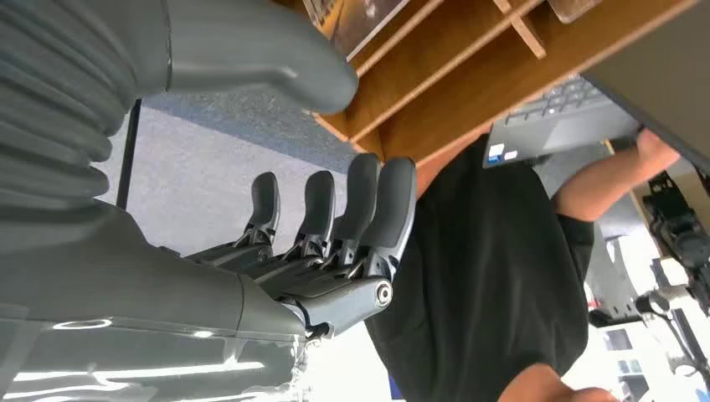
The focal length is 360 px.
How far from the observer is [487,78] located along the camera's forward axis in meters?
0.16

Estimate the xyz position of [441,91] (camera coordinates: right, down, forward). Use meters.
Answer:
(0.045, -0.058, 0.182)

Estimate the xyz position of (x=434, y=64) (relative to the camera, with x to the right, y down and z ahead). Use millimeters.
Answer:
(34, -60, 154)

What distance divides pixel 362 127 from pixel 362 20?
57 mm

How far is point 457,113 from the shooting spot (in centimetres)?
17.1

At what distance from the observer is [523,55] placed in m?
0.15

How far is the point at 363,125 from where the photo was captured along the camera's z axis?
0.593ft

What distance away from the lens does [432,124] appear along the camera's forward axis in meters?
0.18

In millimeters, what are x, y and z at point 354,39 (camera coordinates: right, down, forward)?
(0, -62, 135)

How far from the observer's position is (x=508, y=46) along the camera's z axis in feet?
0.52

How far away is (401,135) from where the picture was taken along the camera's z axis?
0.642 feet

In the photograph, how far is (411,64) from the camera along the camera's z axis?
0.539 feet

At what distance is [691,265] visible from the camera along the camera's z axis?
1.29 metres

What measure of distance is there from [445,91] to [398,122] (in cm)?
3.1
